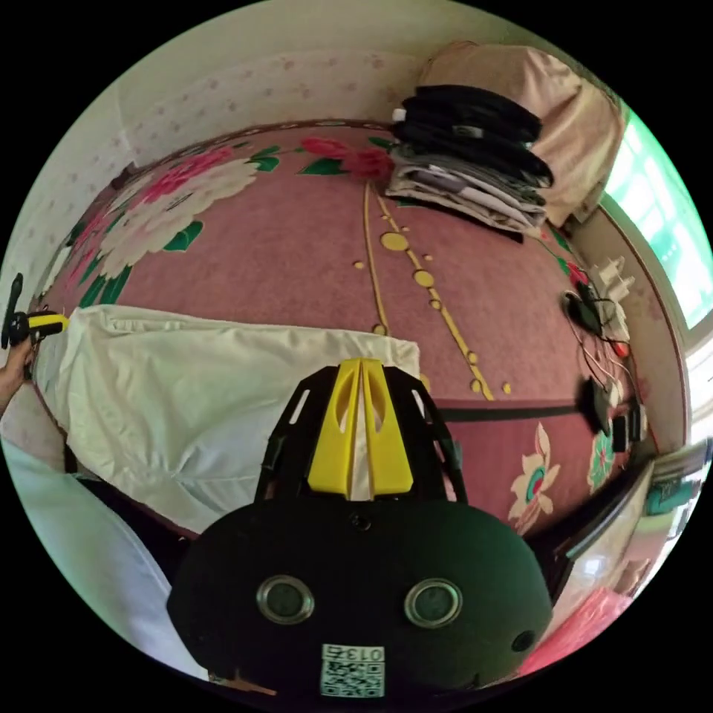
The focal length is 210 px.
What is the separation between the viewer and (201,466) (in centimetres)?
22.8

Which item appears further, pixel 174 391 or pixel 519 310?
pixel 519 310

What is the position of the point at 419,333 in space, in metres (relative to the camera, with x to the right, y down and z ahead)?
(0.102, -0.051, 0.343)

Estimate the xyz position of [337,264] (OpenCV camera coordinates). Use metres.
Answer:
(-0.043, -0.195, 0.382)

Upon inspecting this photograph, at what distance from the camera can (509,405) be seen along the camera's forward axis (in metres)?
0.32

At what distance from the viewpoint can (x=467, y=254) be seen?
434 mm

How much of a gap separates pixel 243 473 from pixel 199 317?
282mm

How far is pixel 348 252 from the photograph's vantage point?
397 millimetres

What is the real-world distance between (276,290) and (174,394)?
0.25 metres

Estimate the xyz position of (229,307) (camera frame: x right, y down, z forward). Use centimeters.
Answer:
(-23.5, -9.9, 32.4)

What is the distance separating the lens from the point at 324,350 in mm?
288

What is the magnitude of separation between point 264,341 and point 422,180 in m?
0.58

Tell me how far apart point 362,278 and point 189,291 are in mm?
357

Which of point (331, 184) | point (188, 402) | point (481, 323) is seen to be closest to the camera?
point (188, 402)

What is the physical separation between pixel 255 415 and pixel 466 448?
0.32m

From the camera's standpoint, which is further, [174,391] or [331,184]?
[331,184]

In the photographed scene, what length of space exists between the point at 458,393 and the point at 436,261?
0.950 feet

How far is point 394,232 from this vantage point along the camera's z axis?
43.8 centimetres

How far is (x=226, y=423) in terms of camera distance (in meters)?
0.25

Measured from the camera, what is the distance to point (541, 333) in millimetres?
375

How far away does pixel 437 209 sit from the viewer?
0.50m

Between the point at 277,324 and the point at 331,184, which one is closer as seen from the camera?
the point at 277,324

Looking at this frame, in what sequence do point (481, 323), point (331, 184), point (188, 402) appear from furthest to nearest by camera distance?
point (331, 184) → point (481, 323) → point (188, 402)
